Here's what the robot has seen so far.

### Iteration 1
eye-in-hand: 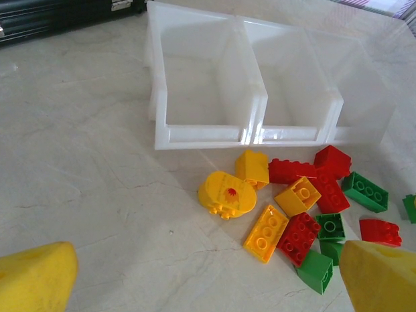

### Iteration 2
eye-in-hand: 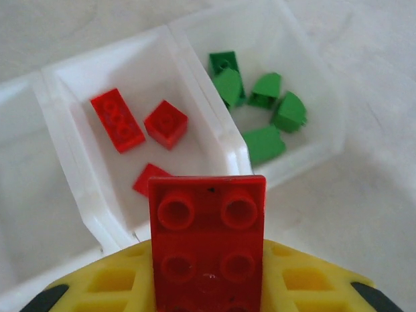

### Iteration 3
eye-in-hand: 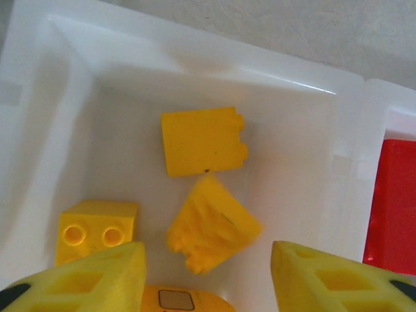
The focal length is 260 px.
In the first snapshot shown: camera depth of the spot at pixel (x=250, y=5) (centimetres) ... 53
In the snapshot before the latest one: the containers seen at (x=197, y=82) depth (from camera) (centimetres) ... 24
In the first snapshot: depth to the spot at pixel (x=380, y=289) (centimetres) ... 7
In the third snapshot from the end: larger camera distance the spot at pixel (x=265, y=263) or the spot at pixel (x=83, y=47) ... spot at pixel (x=83, y=47)
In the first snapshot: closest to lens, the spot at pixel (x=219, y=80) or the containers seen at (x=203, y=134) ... containers seen at (x=203, y=134)
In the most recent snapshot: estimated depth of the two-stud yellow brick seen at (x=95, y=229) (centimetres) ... 12
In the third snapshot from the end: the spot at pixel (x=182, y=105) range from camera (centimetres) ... 37
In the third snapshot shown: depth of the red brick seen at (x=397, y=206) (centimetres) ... 12
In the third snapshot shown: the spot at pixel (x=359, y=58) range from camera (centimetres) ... 19
